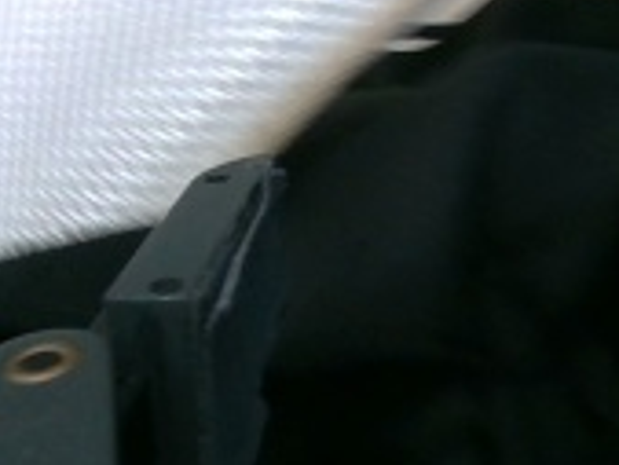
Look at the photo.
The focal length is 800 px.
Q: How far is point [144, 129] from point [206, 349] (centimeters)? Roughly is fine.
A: Close to 11 cm.
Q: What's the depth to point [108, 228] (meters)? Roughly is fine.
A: Depth: 0.18 m.
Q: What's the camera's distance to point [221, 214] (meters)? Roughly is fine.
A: Roughly 0.09 m.
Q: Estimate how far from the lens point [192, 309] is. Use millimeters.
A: Roughly 73 mm.
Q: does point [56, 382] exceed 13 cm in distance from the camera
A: No
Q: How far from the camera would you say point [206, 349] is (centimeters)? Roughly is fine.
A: Depth: 7 cm.
